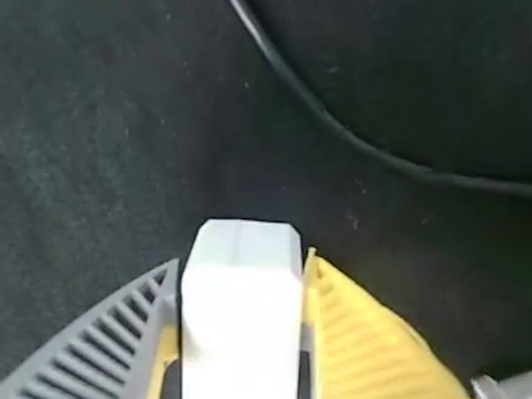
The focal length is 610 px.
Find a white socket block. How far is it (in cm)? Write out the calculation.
Location: (239, 314)
Edges: (181, 367), (298, 367)
Size in the image = 298 − 181 = 117 px
True size ≈ 2.2 cm
Depth = focal length × true size ÷ size in the image = 610 × 2.2 ÷ 117 = 11.5 cm
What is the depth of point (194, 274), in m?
0.108
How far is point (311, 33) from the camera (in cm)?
10.8
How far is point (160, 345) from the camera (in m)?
0.106
